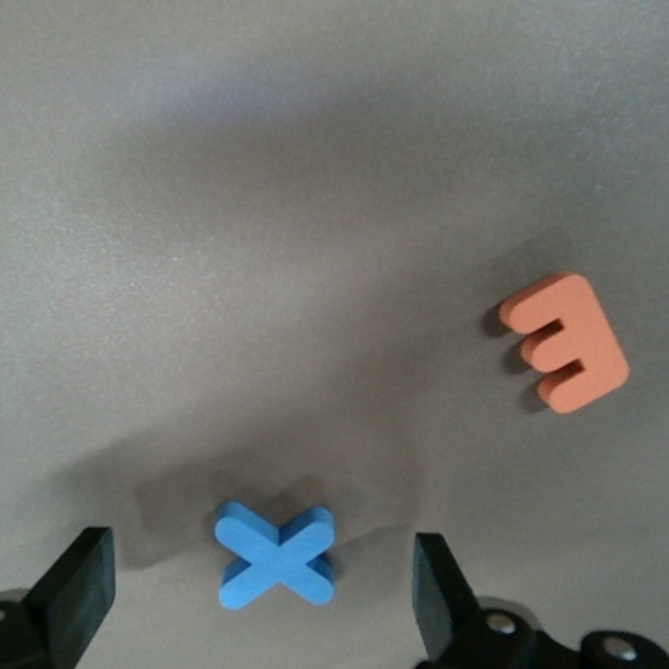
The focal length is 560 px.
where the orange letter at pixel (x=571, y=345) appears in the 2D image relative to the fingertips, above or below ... Above.
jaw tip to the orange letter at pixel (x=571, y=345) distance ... 0.10 meters.
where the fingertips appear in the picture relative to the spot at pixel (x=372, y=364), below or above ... Below.
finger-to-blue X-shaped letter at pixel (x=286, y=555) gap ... 0.02 meters.
